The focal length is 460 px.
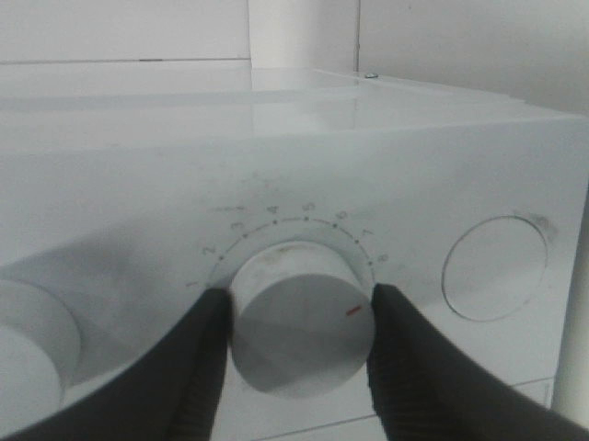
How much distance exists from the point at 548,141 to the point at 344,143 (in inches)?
2.36

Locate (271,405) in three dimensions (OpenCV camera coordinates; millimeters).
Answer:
(-7, 61, 138)

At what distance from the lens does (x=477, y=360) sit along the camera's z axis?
0.492ft

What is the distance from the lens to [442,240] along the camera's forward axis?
132 mm

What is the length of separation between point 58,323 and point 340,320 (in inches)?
2.59

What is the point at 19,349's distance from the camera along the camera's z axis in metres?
0.099

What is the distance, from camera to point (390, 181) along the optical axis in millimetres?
123

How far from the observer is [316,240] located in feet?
0.405

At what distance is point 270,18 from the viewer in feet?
2.338

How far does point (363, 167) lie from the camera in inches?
4.75

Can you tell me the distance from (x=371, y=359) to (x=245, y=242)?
0.043m

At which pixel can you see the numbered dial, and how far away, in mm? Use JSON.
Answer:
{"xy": [295, 354], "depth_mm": 111}

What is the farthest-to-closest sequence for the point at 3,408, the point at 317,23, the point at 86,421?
the point at 317,23
the point at 3,408
the point at 86,421

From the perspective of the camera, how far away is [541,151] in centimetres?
13.1

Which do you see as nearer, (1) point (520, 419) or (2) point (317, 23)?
(1) point (520, 419)

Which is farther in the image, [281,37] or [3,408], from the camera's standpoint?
[281,37]

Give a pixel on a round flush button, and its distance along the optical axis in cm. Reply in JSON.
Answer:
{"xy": [492, 266], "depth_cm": 13.9}

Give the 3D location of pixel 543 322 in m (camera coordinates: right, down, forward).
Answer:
(0.081, 0.039, 0.151)

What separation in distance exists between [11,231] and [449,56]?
0.710 ft
